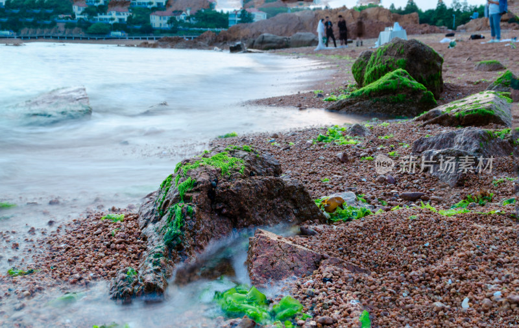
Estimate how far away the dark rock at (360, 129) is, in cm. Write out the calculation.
Endpoints: (347, 131), (370, 132)
Real span: about 25.7 cm
Span in pixels = sqrt((370 - 347)^2 + (132 - 131)^2) = 23 px
Focal length: about 390 px
Depth = focal length * real span / span in pixels = 390 * 25.7 / 23 = 435.8 cm
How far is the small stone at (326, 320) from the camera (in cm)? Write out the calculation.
Endpoints: (316, 320), (333, 322)
Real span: about 7.0 cm
Span in pixels = sqrt((333 - 316)^2 + (322 - 320)^2) = 17 px
Depth = focal length * real span / span in pixels = 390 * 7.0 / 17 = 160.6 cm
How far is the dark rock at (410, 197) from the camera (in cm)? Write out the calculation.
Endpoints: (399, 195), (424, 194)
Real span: about 17.4 cm
Span in pixels = sqrt((424 - 399)^2 + (195 - 194)^2) = 25 px
Depth = focal length * real span / span in pixels = 390 * 17.4 / 25 = 271.4 cm
